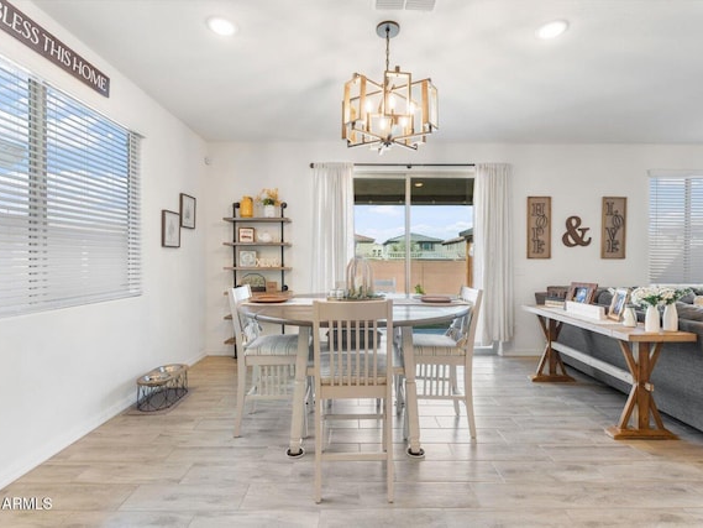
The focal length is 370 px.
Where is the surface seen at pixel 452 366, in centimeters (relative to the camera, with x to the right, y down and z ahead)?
(71, 72, 260)

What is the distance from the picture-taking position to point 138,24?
2291mm

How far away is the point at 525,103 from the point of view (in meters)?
3.37

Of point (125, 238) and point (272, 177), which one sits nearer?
point (125, 238)

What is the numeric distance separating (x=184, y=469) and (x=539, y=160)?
4.71 meters

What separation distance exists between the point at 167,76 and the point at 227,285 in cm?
238

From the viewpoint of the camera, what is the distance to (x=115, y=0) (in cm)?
209

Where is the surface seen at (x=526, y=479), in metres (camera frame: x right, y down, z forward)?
(0.93, 1.14, 1.97)

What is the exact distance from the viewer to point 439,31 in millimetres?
2316

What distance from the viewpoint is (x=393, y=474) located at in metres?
1.89

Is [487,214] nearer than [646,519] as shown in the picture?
No

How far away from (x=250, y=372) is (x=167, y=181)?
2035 mm

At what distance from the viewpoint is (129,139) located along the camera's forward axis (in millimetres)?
3061

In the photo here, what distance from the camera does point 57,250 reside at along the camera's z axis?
2.32 meters

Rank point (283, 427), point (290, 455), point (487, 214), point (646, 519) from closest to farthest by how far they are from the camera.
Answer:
point (646, 519) < point (290, 455) < point (283, 427) < point (487, 214)

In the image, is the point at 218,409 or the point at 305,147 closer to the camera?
the point at 218,409

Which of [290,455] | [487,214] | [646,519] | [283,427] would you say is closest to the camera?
[646,519]

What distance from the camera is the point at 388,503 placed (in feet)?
5.81

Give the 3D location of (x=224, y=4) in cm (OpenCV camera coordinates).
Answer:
(-71, -145, 210)

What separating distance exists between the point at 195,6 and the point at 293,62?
0.74m

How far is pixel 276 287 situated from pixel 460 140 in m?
2.82

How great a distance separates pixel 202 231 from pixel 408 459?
3443mm

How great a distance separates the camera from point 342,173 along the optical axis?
4.45 meters
